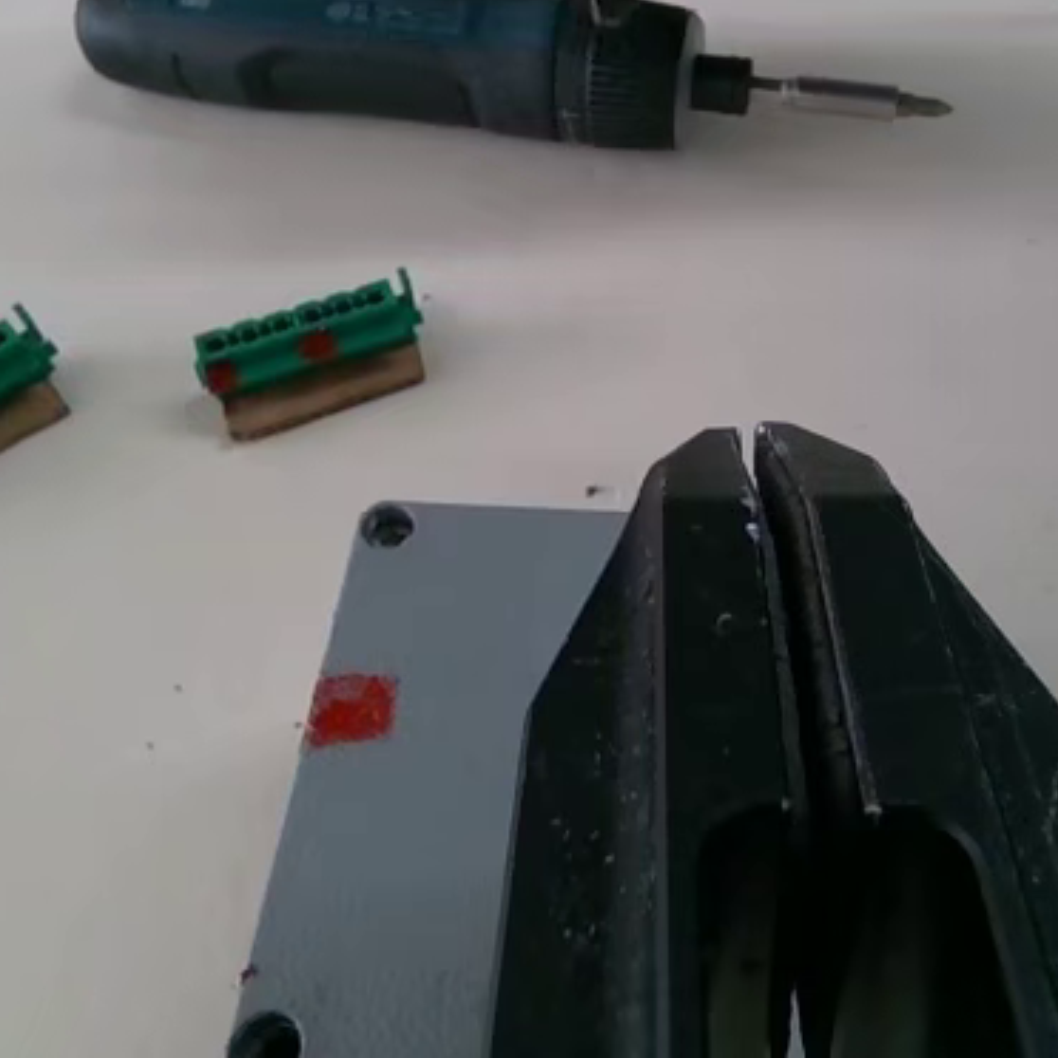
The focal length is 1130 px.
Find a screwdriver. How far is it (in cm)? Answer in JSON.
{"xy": [504, 61], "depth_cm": 28.4}
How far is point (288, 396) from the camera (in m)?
0.25
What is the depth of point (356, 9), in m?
0.29
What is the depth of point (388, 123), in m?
0.31
